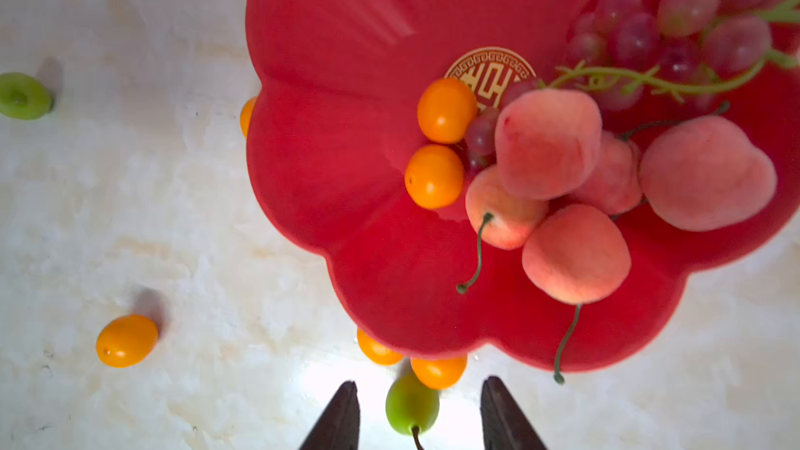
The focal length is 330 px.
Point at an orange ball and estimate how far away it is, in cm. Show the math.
Position in the image: (447, 110)
Edges: (422, 96), (469, 124)
Span in the image = sqrt((469 - 422)**2 + (124 - 96)**2) = 55 px
Physical span ~ 2.9 cm
Depth = focal length * physical span / span in the image = 330 * 2.9 / 55 = 17.4 cm
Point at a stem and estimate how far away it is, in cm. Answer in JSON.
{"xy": [463, 287], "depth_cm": 15.9}
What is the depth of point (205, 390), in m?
0.24
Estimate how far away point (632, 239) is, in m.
0.16
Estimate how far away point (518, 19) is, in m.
0.19
